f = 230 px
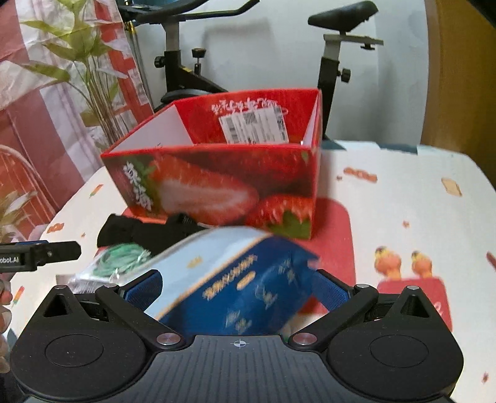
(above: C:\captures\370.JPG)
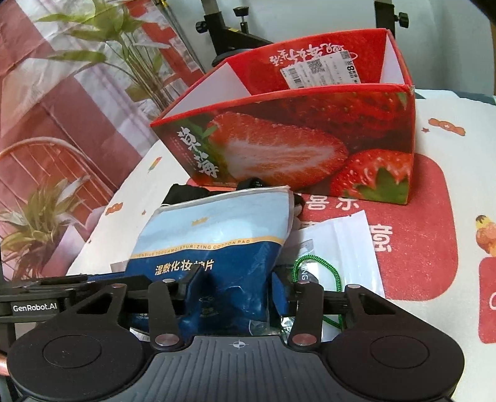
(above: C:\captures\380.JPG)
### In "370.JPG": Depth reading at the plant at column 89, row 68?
47.5 cm

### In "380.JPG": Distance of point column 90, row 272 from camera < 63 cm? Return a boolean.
true

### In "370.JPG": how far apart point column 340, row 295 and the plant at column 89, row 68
78.1 cm

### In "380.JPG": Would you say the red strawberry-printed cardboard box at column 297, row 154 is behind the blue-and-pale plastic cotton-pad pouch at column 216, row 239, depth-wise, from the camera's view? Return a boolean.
true

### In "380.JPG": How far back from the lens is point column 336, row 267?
17.4 cm

